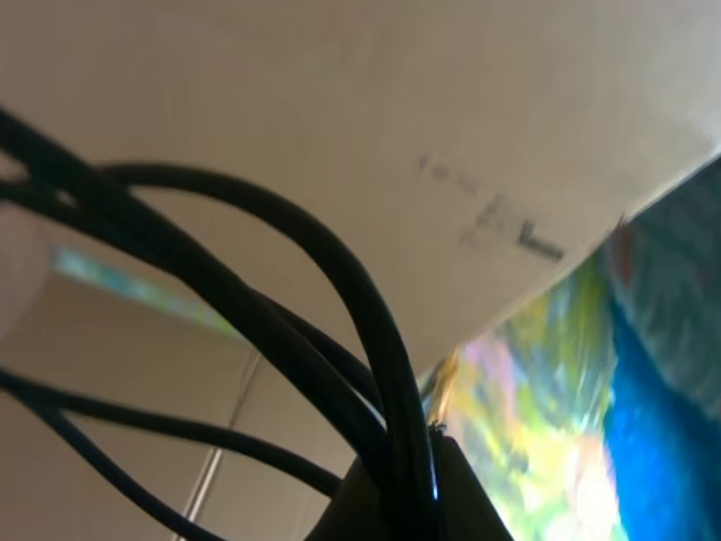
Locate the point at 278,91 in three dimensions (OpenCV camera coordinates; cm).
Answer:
(-8.3, -18.5, 55.6)

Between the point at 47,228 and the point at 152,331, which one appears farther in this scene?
the point at 152,331

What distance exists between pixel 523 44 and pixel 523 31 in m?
0.01

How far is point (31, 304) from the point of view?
108.2 cm

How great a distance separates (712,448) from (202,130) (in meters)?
1.50

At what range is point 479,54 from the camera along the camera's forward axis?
0.45 metres

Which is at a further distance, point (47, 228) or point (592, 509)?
point (592, 509)

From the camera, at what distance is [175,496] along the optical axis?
1.00m

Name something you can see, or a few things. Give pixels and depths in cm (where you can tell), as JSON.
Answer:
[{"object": "cardboard wall", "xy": [386, 76], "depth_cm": 50.1}, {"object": "cables", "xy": [275, 222]}]

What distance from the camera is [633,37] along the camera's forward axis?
0.40 meters

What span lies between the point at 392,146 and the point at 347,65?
0.343 ft

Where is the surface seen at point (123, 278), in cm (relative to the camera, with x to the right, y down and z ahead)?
(-48.6, 1.7, 114.4)

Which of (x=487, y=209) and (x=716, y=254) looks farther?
(x=716, y=254)

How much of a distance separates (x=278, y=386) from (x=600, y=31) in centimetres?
93.5

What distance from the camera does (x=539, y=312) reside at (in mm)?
1376

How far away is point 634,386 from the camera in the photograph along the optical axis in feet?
4.45

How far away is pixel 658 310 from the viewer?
150.6 cm

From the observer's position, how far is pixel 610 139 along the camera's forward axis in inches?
19.05
